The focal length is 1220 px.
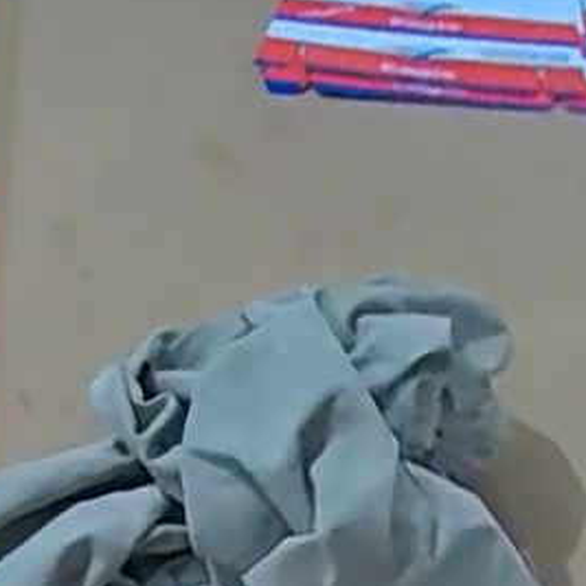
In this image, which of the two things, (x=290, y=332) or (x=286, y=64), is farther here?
(x=286, y=64)

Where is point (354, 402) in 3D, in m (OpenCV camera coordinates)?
(0.022, 0.039, 0.429)

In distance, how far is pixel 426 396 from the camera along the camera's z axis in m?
0.451

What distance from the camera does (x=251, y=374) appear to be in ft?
1.519

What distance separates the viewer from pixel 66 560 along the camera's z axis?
1.493ft

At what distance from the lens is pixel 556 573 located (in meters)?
0.494

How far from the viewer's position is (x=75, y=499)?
1.577 feet

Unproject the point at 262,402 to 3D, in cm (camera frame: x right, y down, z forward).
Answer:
(-1.1, 4.1, 45.1)

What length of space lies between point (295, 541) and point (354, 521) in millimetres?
25

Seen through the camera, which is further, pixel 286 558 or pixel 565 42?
pixel 565 42

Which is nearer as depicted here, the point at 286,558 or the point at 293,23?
the point at 286,558

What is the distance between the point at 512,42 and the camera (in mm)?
931

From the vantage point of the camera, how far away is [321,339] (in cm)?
44.3

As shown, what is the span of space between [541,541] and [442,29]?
54.4 centimetres

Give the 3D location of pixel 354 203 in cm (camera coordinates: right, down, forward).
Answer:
(4.8, -7.0, 95.9)

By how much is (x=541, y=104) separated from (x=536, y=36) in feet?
0.339

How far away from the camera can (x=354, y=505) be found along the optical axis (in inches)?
16.70

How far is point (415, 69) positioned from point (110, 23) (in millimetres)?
357

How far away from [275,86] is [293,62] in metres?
0.032

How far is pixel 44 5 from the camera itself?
1085 mm

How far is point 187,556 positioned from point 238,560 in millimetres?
22
